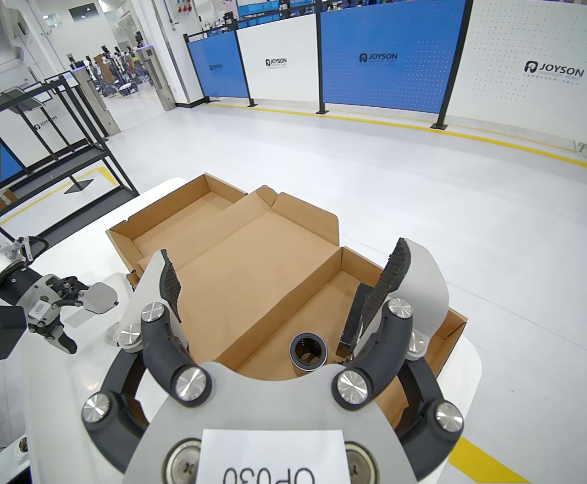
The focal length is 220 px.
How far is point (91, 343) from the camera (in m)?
0.418
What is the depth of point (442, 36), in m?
1.555
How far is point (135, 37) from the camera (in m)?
3.774
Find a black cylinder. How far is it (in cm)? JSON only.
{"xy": [307, 352], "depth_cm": 32.7}
